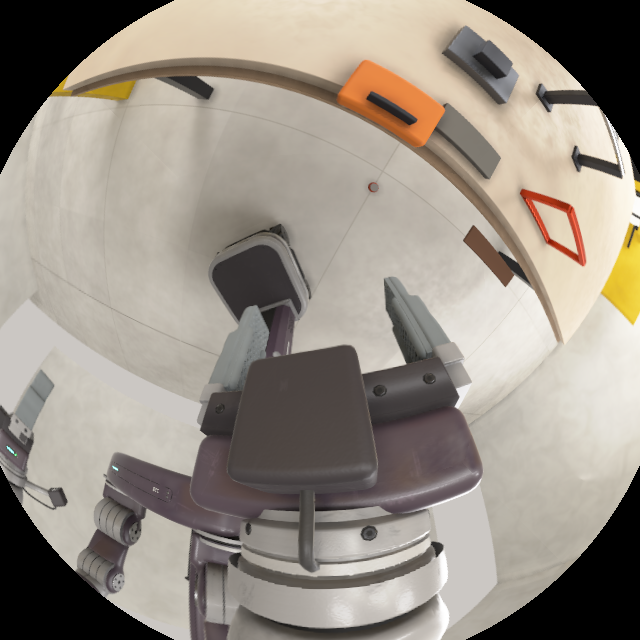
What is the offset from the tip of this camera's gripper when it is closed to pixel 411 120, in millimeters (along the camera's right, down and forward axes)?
(115, -244, 7)

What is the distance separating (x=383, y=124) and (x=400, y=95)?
0.184 ft

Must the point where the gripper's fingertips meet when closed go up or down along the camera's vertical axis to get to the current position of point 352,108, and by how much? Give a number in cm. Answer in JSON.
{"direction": "up", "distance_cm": 28.1}

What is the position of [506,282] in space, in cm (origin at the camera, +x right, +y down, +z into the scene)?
(43.9, -8.8, 35.7)

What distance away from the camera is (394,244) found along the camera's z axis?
1049 millimetres

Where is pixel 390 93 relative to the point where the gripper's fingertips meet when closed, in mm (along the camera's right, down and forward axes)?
(92, -293, -4)

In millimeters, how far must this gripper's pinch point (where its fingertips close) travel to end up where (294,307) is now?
842

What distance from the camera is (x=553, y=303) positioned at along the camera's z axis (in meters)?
0.399

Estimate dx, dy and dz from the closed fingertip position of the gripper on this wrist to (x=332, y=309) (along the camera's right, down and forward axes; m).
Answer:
(0.075, -0.054, 1.142)

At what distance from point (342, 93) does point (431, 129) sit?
0.434 feet

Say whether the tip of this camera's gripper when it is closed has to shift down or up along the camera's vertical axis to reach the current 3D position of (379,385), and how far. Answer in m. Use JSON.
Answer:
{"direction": "down", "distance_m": 0.032}

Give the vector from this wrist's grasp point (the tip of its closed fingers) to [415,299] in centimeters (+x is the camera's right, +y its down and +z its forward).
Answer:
(5.4, -0.2, -4.3)

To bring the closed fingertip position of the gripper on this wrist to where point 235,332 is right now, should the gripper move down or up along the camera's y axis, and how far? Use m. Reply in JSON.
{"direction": "down", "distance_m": 0.018}

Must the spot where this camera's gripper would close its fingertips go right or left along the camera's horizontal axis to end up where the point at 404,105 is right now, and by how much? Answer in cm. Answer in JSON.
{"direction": "right", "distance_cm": 11.3}

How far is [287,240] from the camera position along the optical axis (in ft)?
3.179

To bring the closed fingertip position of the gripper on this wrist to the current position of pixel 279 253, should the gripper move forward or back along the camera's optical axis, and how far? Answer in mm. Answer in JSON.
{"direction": "forward", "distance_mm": 671}

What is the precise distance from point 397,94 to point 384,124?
0.055m

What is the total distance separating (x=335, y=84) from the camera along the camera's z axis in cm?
16.7

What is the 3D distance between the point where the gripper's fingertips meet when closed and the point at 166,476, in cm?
31.9

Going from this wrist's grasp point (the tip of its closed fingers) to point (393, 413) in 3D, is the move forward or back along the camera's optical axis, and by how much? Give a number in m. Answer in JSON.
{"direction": "back", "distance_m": 0.100}
